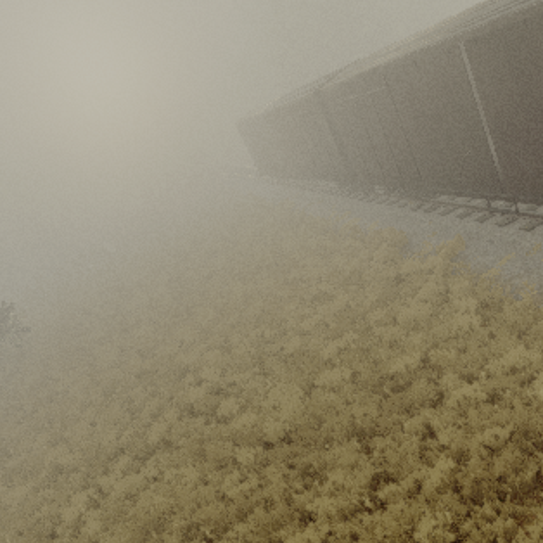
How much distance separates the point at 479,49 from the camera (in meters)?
11.5

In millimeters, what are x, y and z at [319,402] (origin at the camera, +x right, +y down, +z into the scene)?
(993, 2744, 11173)

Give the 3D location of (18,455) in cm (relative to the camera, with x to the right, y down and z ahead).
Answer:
(-792, 583, 1701)

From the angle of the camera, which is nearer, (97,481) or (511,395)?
(511,395)

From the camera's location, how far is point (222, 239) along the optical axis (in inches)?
1307

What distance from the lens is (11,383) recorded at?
26.0 metres

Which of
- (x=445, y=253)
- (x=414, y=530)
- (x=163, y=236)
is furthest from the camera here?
(x=163, y=236)

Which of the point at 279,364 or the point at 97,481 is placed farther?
the point at 279,364

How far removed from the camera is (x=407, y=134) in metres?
16.2

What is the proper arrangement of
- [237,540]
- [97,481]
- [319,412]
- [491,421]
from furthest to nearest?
[97,481] → [319,412] → [237,540] → [491,421]

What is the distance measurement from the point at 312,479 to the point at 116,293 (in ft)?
84.8

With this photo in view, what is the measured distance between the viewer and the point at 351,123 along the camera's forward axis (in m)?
19.8

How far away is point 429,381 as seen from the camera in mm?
10674

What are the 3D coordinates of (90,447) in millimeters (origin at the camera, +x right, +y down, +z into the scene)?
(-4676, 4596, 14033)

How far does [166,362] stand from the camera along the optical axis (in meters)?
17.3

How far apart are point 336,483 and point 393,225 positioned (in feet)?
40.7

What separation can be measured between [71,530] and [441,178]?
12758mm

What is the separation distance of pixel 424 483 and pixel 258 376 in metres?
6.95

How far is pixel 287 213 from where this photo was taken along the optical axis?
98.4 feet

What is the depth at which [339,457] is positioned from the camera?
31.6ft

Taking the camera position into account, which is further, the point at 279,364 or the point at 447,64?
the point at 279,364

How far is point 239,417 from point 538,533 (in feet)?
24.5
